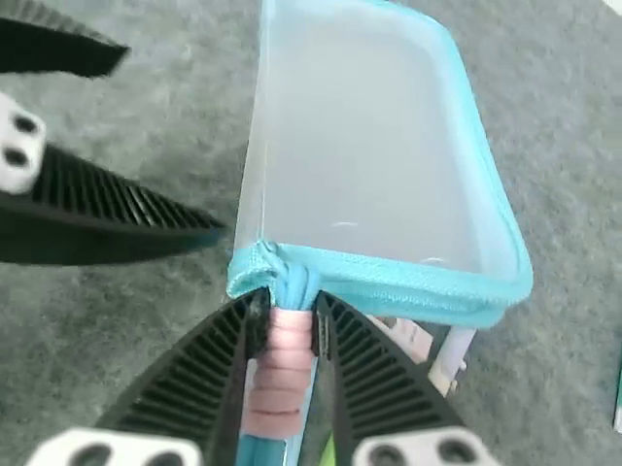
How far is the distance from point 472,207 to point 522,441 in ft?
0.42

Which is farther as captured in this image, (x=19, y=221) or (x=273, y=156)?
(x=273, y=156)

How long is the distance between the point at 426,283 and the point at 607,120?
235mm

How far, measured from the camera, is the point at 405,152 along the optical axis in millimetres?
255

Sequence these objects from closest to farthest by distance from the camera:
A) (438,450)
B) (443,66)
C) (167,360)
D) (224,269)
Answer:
1. (438,450)
2. (167,360)
3. (224,269)
4. (443,66)

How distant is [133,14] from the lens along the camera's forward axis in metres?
0.26

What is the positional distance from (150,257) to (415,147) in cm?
18.0

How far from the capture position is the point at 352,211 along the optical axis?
0.24 metres

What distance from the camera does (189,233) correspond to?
123 millimetres

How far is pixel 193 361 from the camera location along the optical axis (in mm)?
97

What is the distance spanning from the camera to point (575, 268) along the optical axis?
271 mm

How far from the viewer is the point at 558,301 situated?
262 mm

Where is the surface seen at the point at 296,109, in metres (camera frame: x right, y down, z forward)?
(-0.013, -0.071, 0.252)

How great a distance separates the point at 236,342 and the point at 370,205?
0.14m

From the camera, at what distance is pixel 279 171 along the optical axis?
9.36 inches

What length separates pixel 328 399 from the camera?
0.730ft

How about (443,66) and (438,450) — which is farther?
(443,66)

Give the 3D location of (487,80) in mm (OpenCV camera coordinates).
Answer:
(116, -106, 304)

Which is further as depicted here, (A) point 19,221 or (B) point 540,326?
(B) point 540,326

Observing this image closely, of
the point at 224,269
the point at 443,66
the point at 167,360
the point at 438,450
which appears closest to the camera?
the point at 438,450

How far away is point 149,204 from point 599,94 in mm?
333

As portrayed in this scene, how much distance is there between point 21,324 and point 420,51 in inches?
10.80

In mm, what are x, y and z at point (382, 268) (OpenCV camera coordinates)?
(24, 14, 171)
